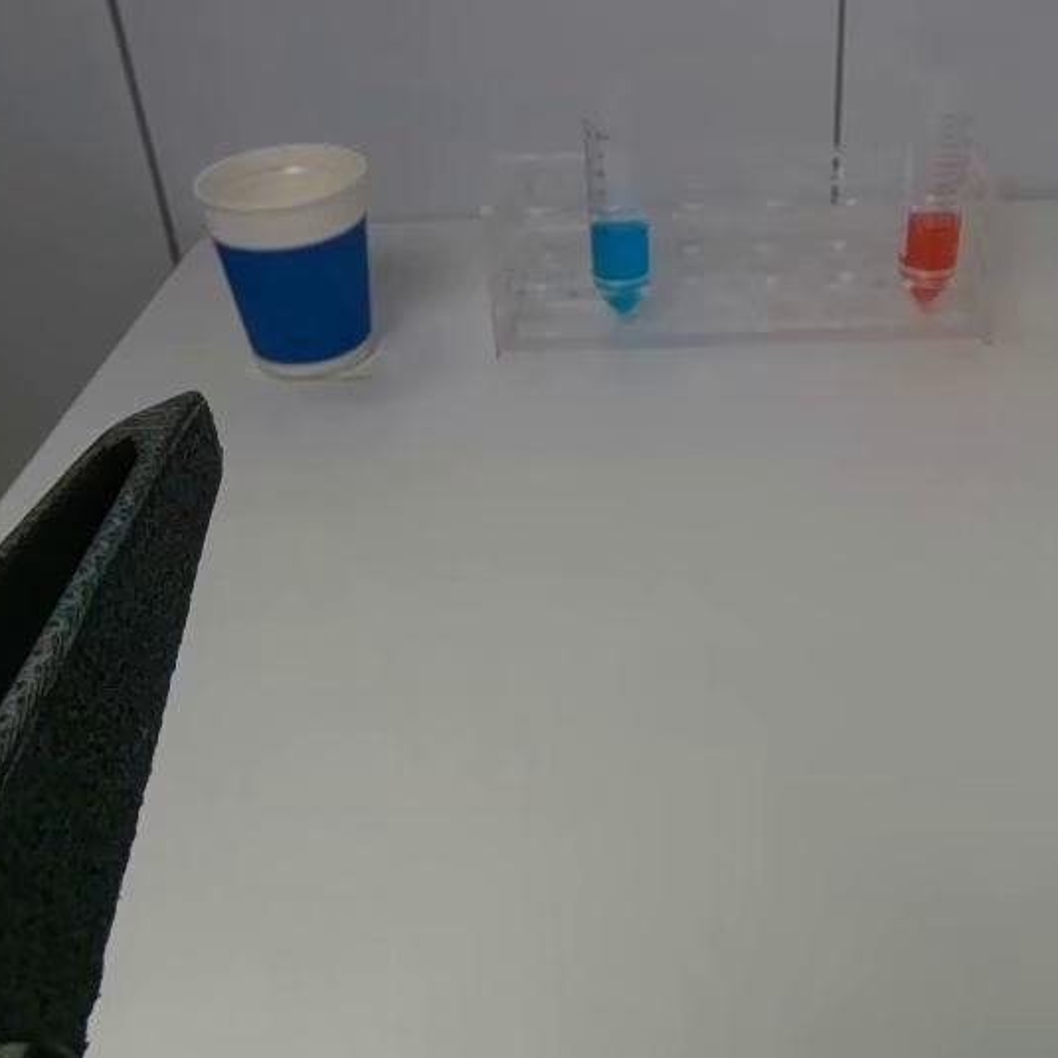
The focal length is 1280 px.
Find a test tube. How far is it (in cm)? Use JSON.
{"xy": [617, 224], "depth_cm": 60.8}
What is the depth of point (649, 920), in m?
0.35
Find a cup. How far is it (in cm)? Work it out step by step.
Location: (285, 194)
Opposite edges: (277, 147), (290, 378)
Span in the image = √((290 − 277)² + (378 − 147)²) = 231 px
Actual span ≈ 11.1 cm
Distance from the camera = focal length × actual span ÷ span in the image = 1280 × 11.1 ÷ 231 = 61.5 cm
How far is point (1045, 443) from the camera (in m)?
0.54
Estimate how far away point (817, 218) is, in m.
0.70
